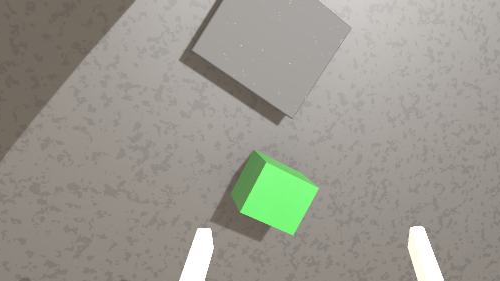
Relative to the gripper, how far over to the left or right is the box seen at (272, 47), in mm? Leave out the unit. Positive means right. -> -29
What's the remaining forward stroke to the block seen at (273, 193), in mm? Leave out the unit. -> 195
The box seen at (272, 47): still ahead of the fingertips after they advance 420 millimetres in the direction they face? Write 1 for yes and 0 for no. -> 0
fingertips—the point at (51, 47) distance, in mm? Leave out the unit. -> 299
